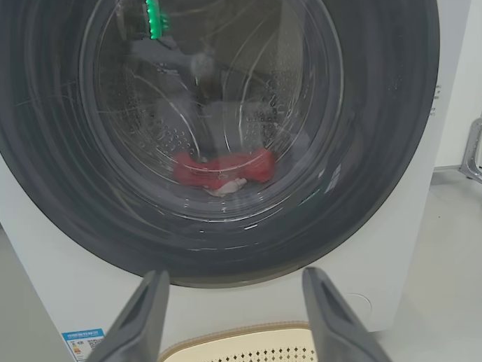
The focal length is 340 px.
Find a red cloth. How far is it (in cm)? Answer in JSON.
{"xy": [252, 166], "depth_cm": 49.3}
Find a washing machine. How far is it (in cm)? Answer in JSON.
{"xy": [196, 113], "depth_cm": 46.2}
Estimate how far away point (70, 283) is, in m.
0.47
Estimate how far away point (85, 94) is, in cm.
36.7
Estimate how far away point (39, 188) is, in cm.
35.9
